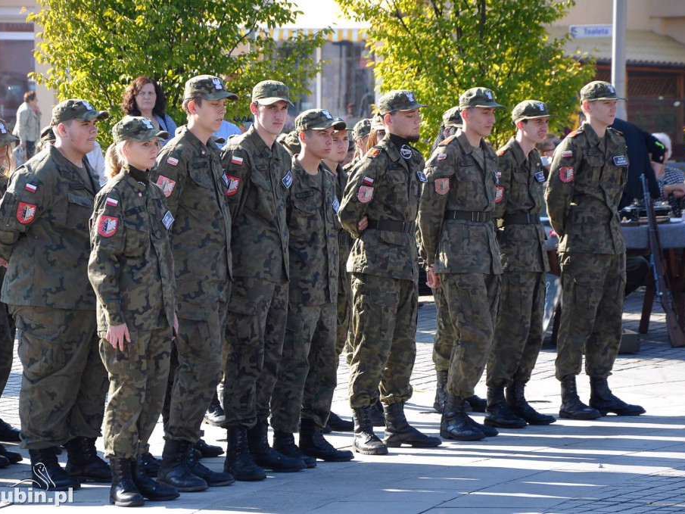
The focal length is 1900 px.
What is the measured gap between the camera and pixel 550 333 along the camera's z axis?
776 inches

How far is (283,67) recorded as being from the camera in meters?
20.6

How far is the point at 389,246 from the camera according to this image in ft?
41.3

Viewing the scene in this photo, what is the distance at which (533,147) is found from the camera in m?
14.6

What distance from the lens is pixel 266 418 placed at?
11.8 m

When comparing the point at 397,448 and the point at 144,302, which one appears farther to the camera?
the point at 397,448

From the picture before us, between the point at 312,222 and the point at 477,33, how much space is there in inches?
455

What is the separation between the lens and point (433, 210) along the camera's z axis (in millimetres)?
13345

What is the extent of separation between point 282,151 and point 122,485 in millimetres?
2643

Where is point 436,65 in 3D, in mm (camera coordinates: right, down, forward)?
(1132, -2310, 22916)

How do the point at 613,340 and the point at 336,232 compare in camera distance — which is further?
the point at 613,340

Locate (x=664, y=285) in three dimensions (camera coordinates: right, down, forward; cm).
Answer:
(335, 30, 1973)

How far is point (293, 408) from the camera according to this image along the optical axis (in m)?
11.9

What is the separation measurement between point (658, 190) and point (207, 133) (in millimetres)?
11432

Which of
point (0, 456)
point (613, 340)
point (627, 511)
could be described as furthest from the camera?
point (613, 340)

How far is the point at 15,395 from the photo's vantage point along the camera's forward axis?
51.4 ft

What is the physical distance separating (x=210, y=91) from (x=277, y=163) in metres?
0.73

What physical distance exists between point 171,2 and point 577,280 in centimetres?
645

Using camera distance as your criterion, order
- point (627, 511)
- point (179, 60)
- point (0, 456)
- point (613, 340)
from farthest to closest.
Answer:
point (179, 60), point (613, 340), point (0, 456), point (627, 511)

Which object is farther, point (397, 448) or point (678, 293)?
point (678, 293)

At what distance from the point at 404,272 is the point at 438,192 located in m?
0.93

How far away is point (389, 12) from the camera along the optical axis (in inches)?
934

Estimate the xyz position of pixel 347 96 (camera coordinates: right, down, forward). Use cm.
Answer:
(11, -333, 3943)
